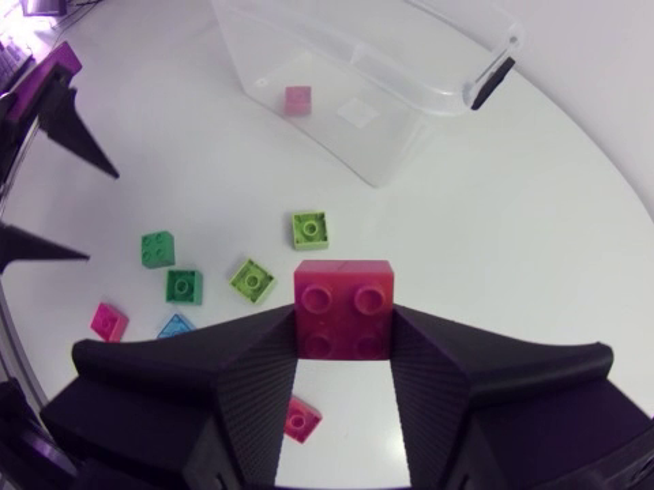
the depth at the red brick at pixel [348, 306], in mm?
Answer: Close to 94 mm.
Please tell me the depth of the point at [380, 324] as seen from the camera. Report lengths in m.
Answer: 0.094 m, roughly.
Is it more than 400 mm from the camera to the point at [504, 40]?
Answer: no
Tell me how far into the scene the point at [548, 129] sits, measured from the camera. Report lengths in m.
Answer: Close to 0.378 m.
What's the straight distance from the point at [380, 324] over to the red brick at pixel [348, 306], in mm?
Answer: Around 12 mm, point to point.
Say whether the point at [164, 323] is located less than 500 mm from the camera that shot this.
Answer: yes
